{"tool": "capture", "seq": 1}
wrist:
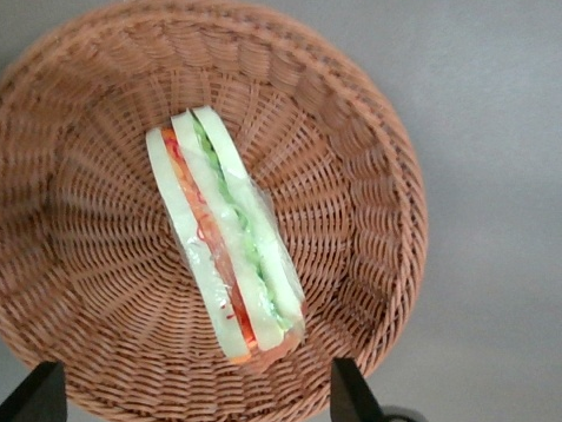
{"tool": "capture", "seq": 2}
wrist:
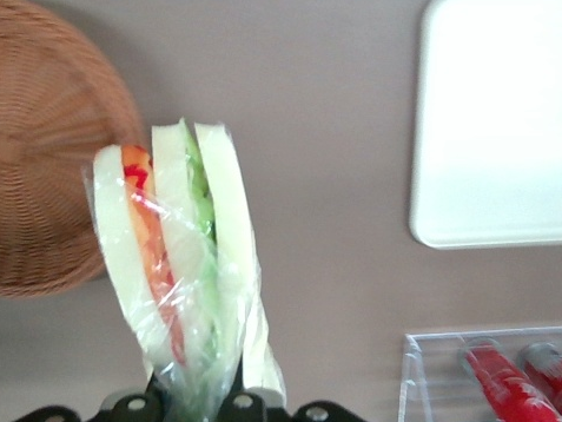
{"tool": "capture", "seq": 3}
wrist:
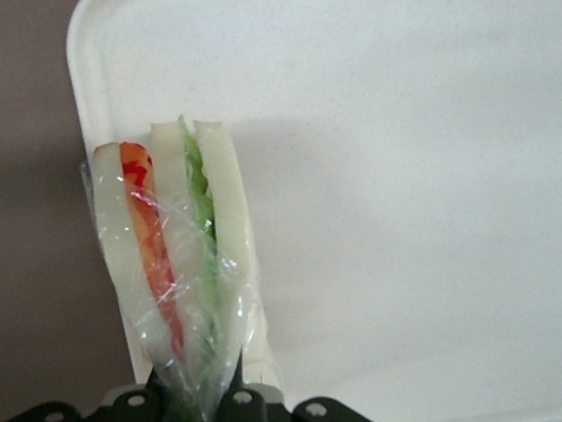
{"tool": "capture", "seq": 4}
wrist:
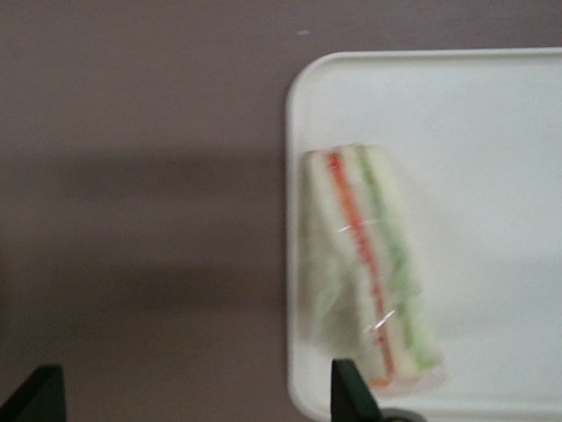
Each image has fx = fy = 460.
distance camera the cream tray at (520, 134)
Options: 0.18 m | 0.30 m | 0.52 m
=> 0.30 m
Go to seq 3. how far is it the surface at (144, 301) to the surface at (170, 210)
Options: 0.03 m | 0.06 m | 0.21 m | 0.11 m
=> 0.03 m
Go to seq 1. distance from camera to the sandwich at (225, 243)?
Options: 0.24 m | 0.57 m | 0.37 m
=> 0.24 m
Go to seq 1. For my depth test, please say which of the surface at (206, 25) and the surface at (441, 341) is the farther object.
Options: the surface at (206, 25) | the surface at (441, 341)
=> the surface at (441, 341)
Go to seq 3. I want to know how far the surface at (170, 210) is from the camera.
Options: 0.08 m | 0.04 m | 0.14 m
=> 0.14 m
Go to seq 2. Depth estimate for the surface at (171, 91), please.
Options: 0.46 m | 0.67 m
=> 0.46 m
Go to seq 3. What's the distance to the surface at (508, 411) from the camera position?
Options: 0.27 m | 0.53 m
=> 0.27 m
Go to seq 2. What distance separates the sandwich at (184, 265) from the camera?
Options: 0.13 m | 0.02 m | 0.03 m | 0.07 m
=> 0.13 m
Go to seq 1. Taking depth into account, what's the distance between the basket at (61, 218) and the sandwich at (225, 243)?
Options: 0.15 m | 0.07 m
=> 0.15 m
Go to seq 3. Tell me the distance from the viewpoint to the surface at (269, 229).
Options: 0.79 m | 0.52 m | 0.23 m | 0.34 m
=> 0.23 m
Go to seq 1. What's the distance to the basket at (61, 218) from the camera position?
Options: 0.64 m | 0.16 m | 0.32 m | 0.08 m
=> 0.32 m
